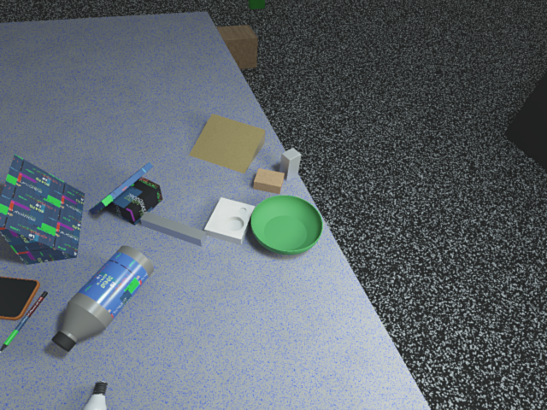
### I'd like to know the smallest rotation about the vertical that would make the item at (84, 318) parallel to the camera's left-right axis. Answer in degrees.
Approx. 64 deg

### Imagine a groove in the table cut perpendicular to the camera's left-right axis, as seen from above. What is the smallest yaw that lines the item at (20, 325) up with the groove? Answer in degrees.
Approx. 10 deg

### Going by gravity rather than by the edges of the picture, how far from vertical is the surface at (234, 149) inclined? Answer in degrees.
Approx. 71 deg

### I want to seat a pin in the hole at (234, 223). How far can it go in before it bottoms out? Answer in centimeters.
Approx. 1.1 centimeters

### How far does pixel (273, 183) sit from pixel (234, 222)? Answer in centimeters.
Approx. 12.5 centimeters

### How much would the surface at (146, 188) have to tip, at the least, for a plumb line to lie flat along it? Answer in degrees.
Approx. 90 deg

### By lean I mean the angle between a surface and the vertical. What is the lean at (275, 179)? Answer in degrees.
Approx. 90 deg

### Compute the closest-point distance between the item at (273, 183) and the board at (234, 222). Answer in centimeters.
Approx. 6.1 centimeters

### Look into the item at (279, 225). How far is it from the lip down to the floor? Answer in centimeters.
Approx. 3.3 centimeters

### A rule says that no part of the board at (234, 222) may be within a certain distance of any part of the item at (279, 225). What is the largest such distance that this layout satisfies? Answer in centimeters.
Approx. 0.7 centimeters

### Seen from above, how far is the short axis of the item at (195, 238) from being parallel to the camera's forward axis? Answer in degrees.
Approx. 20 deg

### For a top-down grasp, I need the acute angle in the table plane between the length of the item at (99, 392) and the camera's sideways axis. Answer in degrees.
Approx. 88 deg

